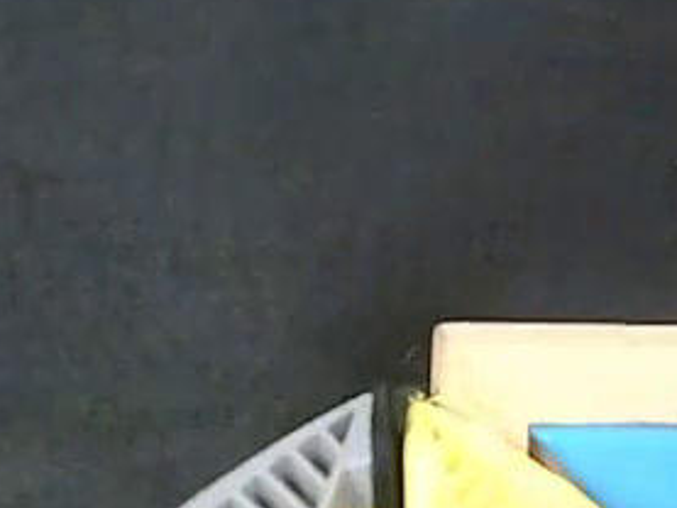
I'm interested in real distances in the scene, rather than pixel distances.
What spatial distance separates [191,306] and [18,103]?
2.9 centimetres

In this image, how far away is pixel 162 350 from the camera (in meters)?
0.130

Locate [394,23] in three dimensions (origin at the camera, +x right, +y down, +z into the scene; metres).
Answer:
(0.006, -0.026, 0.124)

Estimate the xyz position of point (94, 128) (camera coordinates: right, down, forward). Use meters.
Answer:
(-0.027, -0.014, 0.127)

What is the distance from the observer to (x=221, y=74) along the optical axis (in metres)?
0.126

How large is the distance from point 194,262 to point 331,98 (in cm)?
2.4

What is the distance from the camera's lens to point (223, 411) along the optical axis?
131 mm

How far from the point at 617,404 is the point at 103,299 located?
5.9 centimetres

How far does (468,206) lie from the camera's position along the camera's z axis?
0.127 meters

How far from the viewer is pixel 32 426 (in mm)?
132

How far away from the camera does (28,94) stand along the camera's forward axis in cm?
12.7

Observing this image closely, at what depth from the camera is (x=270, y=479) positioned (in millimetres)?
110

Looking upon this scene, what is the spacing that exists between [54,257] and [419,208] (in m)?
0.041

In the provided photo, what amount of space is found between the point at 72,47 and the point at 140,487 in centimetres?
5.1

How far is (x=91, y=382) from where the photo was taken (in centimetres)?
13.1

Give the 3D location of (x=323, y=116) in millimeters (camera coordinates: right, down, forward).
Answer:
(-2, -16, 126)

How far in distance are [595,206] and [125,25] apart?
0.056 meters

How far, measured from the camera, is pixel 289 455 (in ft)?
0.373
